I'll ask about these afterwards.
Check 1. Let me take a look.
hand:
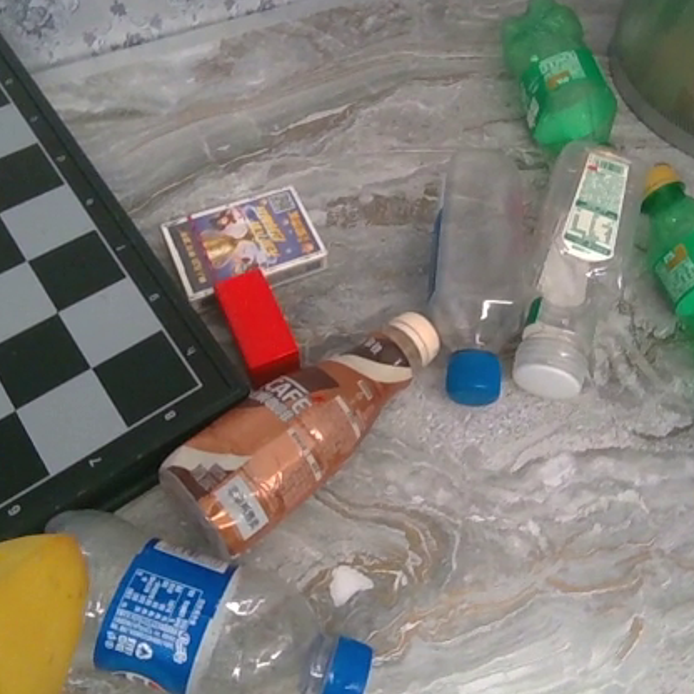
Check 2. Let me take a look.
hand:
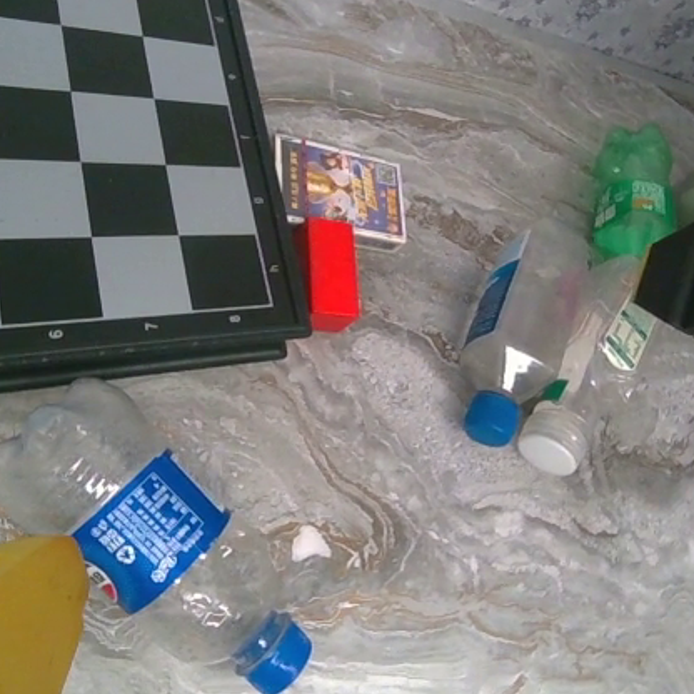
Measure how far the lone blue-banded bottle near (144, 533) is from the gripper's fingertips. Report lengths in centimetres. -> 19.8cm.
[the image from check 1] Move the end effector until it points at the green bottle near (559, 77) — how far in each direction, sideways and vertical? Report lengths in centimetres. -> 10.4cm right, 3.2cm up.
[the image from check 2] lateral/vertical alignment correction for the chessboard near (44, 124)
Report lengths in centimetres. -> 17.3cm left, 2.5cm up.
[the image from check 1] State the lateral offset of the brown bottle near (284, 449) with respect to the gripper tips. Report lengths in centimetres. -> 5.8cm left.
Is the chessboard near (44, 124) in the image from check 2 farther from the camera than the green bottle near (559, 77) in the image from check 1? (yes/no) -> No.
